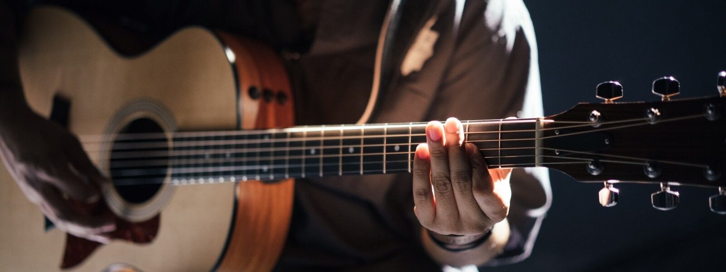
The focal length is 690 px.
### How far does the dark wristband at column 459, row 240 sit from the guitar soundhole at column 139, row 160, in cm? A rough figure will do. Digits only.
37

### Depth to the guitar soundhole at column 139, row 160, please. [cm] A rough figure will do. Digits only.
79

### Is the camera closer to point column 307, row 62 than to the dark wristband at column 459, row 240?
Nope

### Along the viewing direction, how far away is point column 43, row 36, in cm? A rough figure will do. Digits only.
89

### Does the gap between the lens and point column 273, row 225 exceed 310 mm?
Yep

